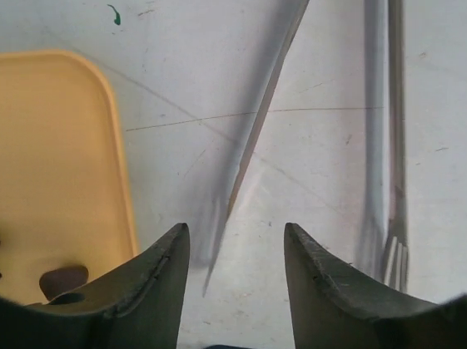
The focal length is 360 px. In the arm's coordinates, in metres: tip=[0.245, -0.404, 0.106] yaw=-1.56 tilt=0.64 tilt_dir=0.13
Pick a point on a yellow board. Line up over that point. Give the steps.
Yellow board: pixel (4, 145)
Spot straight below the gripper: (249, 179)
Gap right in the picture ≈ -0.165 m
Gap up in the picture ≈ 0.022 m
Picture right, in the arm's axes = (cos(yaw), sin(yaw)) = (cos(-1.56), sin(-1.56)) = (0.011, -1.000)
Picture up, in the arm's axes = (-sin(yaw), cos(yaw)) = (1.000, 0.011)
Move = gap right * picture right + gap up * picture up = -0.165 * (0.011, -1.000) + 0.022 * (1.000, 0.011) = (0.020, 0.165) m
New position = tip + move = (0.245, -0.404) + (0.020, 0.165) = (0.265, -0.239) m
Distance to move = sqrt(0.020^2 + 0.165^2) = 0.166 m
Lined up before the move (within 0.02 m)? 0.166 >= 0.02, so no
